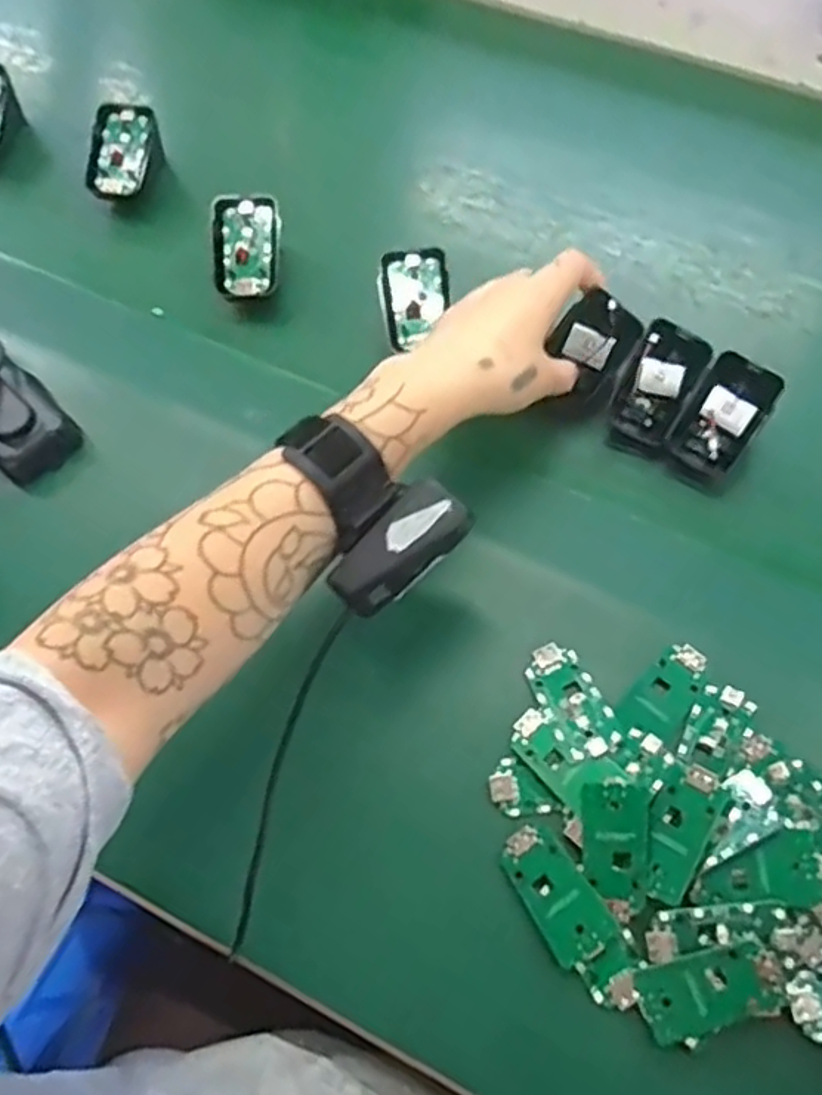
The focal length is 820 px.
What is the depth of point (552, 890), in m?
0.388
